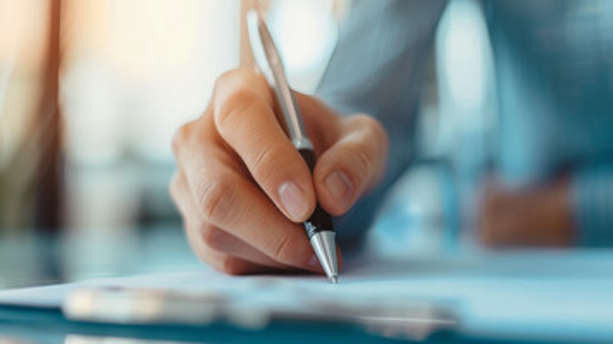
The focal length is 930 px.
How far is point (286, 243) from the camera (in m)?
0.416
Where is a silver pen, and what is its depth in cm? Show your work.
Location: (295, 131)
Edges: (253, 11), (336, 279)
Span in pixels = √((336 − 253)² + (279 − 11)²) = 281 px
Physical span ≈ 13.7 cm
Depth = focal length × physical span / span in pixels = 930 × 13.7 / 281 = 45.3 cm
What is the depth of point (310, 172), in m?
0.422
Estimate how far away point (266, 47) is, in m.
0.473
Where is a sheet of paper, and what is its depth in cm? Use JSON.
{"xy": [519, 291], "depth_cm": 33.1}
